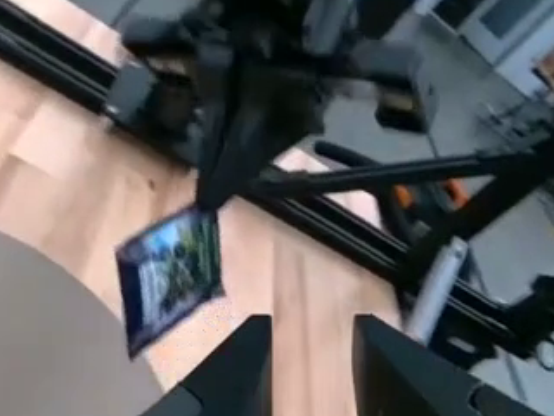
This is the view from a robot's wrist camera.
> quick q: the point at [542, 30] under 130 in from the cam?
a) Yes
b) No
b
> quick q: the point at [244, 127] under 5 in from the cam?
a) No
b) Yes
a
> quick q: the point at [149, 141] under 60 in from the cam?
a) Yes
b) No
a
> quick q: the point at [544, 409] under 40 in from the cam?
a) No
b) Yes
a
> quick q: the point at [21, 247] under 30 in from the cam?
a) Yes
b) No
a
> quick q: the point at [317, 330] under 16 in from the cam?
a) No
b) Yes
a
